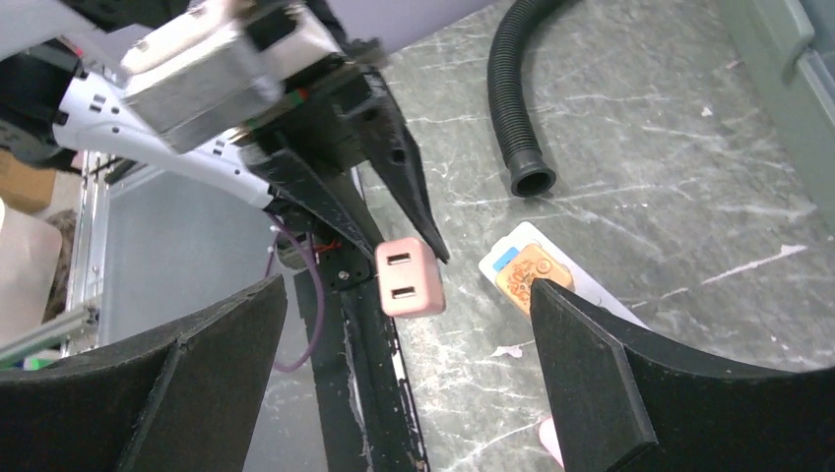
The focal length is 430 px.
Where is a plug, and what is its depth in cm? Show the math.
Pixel: (410, 282)
Edges: (402, 239), (415, 317)
Size in pixels = √((415 − 402)² + (317 − 239)²) = 79 px
Actual size ≈ 4.1 cm
Distance = focal length × actual size ÷ size in pixels = 430 × 4.1 ÷ 79 = 22.3 cm
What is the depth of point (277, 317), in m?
0.146
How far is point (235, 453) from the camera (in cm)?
11.2
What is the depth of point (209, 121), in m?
0.135
